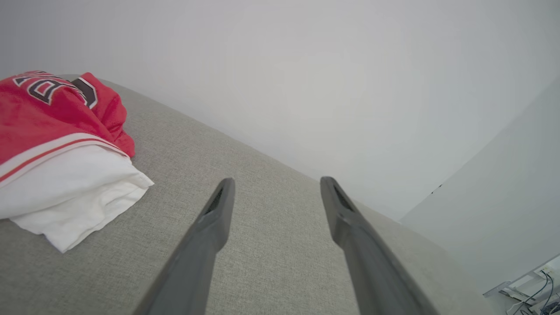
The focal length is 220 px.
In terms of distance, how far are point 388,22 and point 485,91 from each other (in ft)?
1.171

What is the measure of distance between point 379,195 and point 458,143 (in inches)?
11.31

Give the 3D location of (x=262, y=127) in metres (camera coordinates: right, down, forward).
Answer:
(-0.045, -0.067, 0.593)

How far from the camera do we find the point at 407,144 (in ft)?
2.111

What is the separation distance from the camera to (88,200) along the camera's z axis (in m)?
0.188

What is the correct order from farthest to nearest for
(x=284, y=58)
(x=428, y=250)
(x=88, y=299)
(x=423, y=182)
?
(x=423, y=182), (x=284, y=58), (x=428, y=250), (x=88, y=299)

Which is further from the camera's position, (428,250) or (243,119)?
(243,119)

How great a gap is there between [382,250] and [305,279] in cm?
21.4

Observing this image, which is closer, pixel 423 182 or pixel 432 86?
pixel 432 86

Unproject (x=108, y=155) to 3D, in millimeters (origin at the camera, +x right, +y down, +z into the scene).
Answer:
(-159, 3, 197)

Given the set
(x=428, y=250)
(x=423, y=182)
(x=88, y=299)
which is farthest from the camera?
(x=423, y=182)

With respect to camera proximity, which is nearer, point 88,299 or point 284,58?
point 88,299

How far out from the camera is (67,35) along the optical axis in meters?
0.443

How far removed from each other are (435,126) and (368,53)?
0.307 metres

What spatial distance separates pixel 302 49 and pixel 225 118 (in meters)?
0.260

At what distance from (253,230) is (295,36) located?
0.434 meters

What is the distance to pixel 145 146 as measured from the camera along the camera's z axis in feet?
0.955

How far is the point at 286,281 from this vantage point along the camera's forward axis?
230mm

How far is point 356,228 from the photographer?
6.8 centimetres

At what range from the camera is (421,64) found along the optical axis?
534 millimetres

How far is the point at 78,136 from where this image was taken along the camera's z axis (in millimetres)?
181

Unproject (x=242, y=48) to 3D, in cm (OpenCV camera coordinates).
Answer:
(-8.4, -23.8, 49.4)

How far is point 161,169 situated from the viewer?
27.1 cm
